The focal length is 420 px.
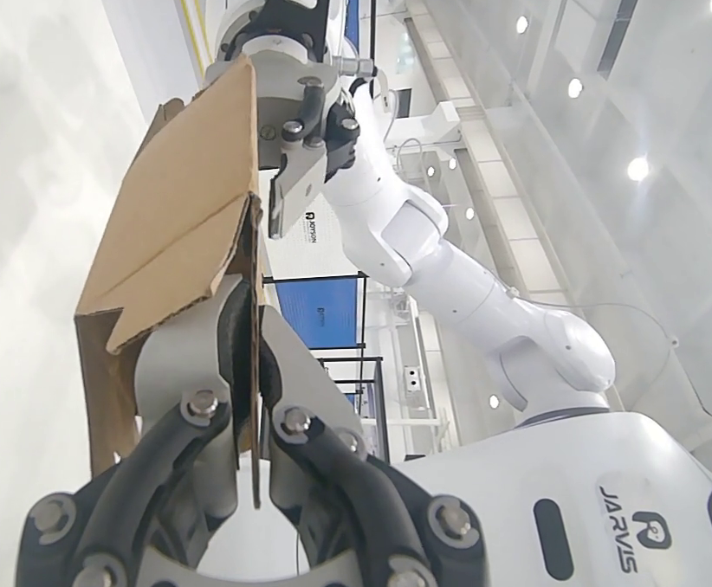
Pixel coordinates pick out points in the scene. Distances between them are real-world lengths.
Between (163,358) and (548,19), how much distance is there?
6368mm

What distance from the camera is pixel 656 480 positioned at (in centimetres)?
43.0

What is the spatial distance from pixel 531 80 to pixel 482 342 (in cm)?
610.5

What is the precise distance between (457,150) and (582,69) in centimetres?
200.8

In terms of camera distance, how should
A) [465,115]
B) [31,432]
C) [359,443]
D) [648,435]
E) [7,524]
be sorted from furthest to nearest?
[465,115] → [648,435] → [31,432] → [7,524] → [359,443]

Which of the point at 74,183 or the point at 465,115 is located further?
the point at 465,115

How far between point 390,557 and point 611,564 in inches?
16.66

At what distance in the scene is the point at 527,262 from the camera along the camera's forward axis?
5.64 m

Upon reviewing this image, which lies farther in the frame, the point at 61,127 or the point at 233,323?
the point at 61,127

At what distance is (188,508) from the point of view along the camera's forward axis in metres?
0.08

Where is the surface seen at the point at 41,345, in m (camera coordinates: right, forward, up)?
(-0.262, 0.297, -0.043)

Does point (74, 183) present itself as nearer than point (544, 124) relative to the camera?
Yes

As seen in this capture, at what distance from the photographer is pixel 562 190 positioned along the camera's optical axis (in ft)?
17.79

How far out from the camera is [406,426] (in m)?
5.25

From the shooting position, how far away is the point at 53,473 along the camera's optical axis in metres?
0.30

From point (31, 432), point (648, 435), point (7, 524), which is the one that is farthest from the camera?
point (648, 435)

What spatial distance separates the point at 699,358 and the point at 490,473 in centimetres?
450.2

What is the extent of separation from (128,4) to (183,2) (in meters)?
0.92

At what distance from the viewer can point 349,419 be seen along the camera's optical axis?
3.61 inches

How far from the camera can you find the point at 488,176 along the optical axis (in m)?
6.24

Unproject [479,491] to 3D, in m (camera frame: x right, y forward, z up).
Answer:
(0.129, 0.465, -0.209)

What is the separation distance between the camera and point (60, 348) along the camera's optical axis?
1.058 feet

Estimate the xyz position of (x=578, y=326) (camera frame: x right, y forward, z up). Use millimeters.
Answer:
(282, 604, -44)
